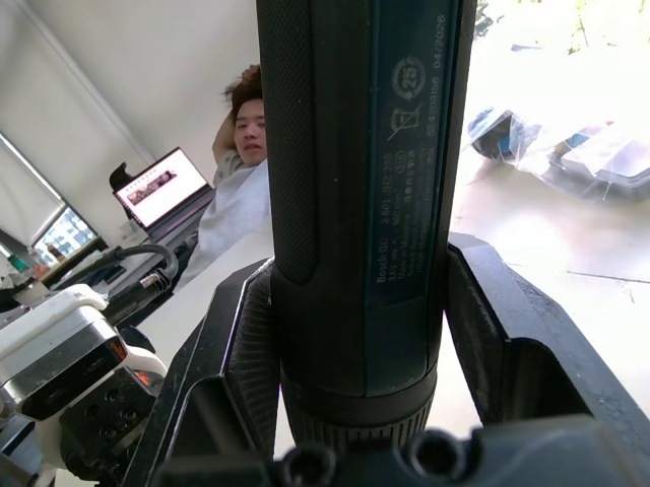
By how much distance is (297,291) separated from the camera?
0.240 ft

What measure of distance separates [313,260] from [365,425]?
0.132 ft

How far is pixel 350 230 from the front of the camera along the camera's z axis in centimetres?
6.4

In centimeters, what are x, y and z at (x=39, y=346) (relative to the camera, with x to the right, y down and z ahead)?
(-10.8, 4.0, 14.7)

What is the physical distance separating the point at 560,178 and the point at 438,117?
27.7cm

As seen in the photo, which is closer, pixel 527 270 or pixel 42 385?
pixel 42 385

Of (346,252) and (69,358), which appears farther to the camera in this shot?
(69,358)

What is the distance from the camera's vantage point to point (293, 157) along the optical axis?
0.210ft

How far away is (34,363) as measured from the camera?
14.4cm

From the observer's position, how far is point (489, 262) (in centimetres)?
7.2

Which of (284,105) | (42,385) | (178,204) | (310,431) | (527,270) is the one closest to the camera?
(284,105)

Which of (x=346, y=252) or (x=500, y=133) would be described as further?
(x=500, y=133)

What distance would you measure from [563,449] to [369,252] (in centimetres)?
3.6

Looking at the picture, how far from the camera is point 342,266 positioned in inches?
2.63

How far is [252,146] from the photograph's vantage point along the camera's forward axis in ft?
3.325

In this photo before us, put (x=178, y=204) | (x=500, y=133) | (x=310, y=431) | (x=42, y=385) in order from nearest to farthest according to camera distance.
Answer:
(x=310, y=431)
(x=42, y=385)
(x=500, y=133)
(x=178, y=204)

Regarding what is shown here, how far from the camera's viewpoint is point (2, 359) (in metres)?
0.141

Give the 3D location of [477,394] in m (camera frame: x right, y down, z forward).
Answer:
(0.027, 0.027, 0.069)

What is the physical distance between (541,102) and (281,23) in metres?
0.365

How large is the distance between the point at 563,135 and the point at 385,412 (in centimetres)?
31.4

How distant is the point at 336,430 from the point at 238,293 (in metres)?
0.037

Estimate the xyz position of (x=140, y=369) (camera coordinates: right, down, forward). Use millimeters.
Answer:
(-91, 64, 195)

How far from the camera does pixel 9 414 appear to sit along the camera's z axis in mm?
139
